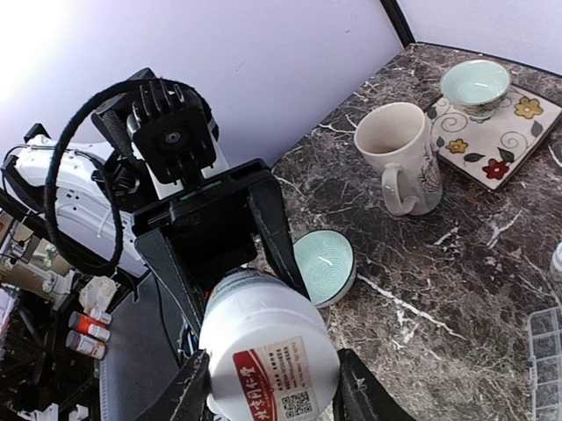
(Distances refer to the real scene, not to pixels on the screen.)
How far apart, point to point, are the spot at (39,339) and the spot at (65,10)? Around 3672 mm.
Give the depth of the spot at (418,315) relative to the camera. Around 317 mm.
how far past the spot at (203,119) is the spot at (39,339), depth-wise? Around 2418 mm.
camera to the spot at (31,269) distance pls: Around 955 mm.
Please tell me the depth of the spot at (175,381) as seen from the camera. Around 71 mm.
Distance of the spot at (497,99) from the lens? Around 322 mm.
